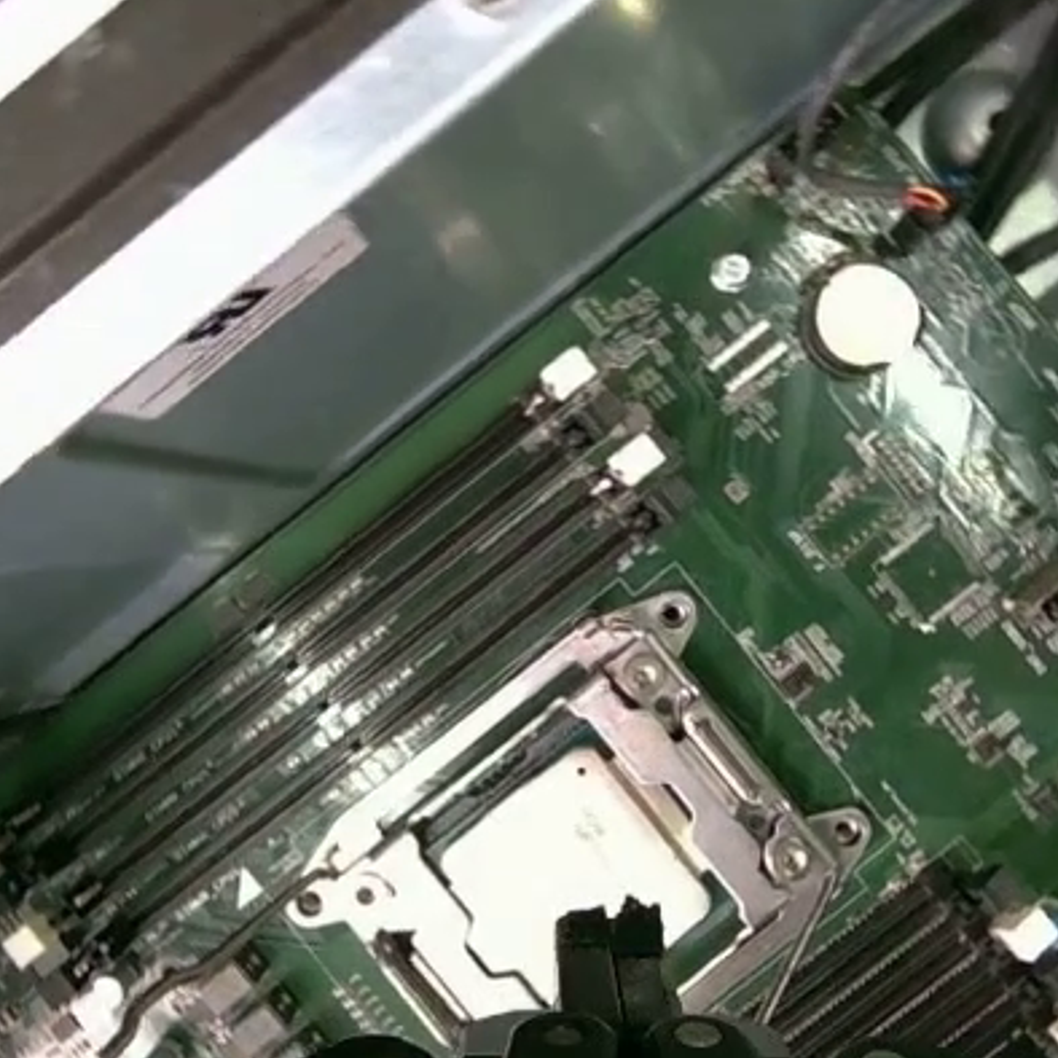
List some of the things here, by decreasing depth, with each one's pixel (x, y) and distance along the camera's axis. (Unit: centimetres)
- black RAM slot: [159, 777]; 21.5 cm
- black RAM slot: [876, 1000]; 20.9 cm
- black RAM slot: [911, 914]; 20.9 cm
- black RAM slot: [970, 989]; 20.7 cm

